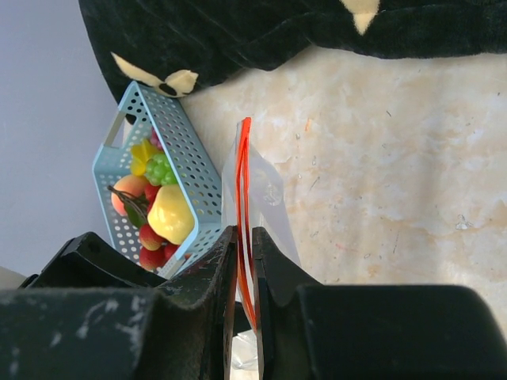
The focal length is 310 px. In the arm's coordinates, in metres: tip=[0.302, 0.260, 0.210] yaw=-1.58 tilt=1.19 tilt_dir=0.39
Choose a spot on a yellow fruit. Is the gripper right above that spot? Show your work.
Yellow fruit: pixel (169, 215)
Where the gripper would land: (391, 237)
Error right in the picture ≈ -0.223 m
Error up in the picture ≈ 0.025 m
Picture right, in the arm's axes = (cos(yaw), sin(yaw)) = (cos(-1.58), sin(-1.58)) = (-0.009, -1.000)
Picture up, in the arm's axes = (-sin(yaw), cos(yaw)) = (1.000, -0.009)
Move = error right · picture right + error up · picture up = -0.223 · (-0.009, -1.000) + 0.025 · (1.000, -0.009) = (0.027, 0.223) m
Goal = tip + move = (0.302, 0.260) + (0.027, 0.223) = (0.329, 0.483) m
Distance to move = √(0.027² + 0.223²) = 0.225 m
Lined up (within 0.02 m)? 0.225 ≥ 0.02, so no
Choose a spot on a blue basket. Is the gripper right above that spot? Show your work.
Blue basket: pixel (157, 111)
Where the gripper would land: (391, 237)
Error right in the picture ≈ -0.299 m
Error up in the picture ≈ 0.184 m
Picture right, in the arm's axes = (cos(yaw), sin(yaw)) = (cos(-1.58), sin(-1.58)) = (-0.009, -1.000)
Picture up, in the arm's axes = (-sin(yaw), cos(yaw)) = (1.000, -0.009)
Move = error right · picture right + error up · picture up = -0.299 · (-0.009, -1.000) + 0.184 · (1.000, -0.009) = (0.187, 0.297) m
Goal = tip + move = (0.302, 0.260) + (0.187, 0.297) = (0.489, 0.557) m
Distance to move = √(0.187² + 0.297²) = 0.351 m
Lined up (within 0.02 m)? 0.351 ≥ 0.02, so no
